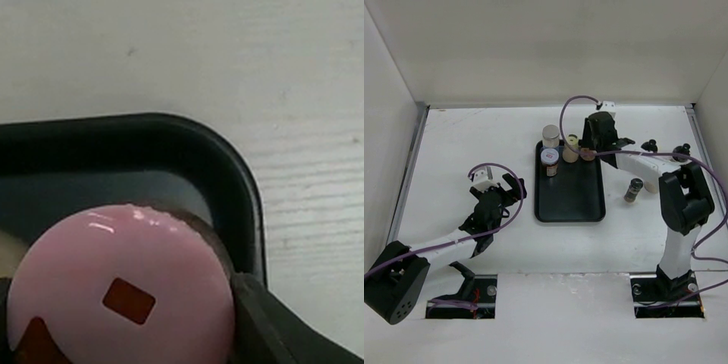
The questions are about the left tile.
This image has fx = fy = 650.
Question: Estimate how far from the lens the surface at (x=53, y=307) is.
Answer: About 131 millimeters from the camera.

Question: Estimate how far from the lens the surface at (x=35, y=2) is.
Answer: About 266 millimeters from the camera.

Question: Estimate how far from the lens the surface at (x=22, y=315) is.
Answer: About 132 millimeters from the camera.

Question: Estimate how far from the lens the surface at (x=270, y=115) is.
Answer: About 255 millimeters from the camera.

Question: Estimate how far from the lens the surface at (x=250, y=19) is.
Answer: About 261 millimeters from the camera.

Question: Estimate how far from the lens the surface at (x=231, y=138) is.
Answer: About 254 millimeters from the camera.

